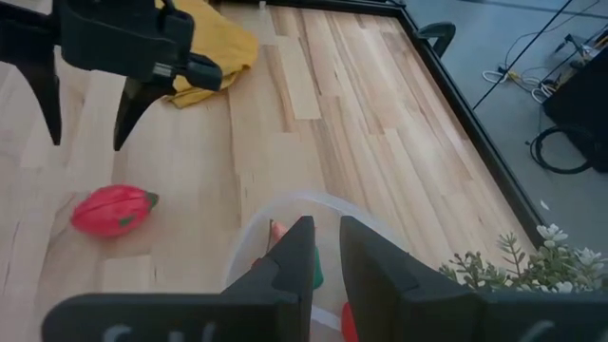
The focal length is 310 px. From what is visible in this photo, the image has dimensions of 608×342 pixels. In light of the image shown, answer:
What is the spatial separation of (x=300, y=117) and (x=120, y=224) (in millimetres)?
275

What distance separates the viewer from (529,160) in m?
1.837

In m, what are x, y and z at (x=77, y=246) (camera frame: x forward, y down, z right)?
(0.302, 0.072, -0.221)

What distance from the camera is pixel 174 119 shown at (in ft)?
1.352

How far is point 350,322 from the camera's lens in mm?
289

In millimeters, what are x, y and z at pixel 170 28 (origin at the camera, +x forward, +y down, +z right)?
(215, -102, -92)

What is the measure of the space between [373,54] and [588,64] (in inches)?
85.36

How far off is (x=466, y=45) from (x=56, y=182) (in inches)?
111.91

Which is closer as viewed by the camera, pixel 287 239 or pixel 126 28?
pixel 287 239

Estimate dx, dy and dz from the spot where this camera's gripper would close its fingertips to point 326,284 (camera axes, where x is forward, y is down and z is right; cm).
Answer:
(22.2, 10.0, 1.5)

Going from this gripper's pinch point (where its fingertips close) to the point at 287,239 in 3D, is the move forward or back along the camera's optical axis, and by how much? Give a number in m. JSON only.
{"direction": "back", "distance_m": 0.024}

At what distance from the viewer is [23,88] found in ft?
1.276

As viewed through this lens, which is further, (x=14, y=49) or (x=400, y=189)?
(x=400, y=189)

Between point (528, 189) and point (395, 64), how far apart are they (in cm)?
157.1

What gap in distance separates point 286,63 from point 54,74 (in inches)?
14.15

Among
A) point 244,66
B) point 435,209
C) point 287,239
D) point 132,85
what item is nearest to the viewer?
point 287,239

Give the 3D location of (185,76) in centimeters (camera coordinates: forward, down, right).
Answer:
(25.4, -8.0, -9.6)

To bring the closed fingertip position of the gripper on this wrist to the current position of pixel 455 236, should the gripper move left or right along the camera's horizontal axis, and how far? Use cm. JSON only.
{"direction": "right", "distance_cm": 18.9}

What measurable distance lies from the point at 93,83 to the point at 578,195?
7.517 ft

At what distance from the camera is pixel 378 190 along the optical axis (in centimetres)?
41.8

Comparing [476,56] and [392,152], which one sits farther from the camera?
[476,56]

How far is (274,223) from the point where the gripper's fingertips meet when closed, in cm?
24.0

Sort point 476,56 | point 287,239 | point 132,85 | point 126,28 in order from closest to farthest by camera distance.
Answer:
point 287,239 → point 126,28 → point 132,85 → point 476,56

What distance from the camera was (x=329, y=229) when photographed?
36.8 cm

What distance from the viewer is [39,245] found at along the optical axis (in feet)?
0.970

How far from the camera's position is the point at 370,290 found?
0.245 ft

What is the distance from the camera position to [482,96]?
82.80 inches
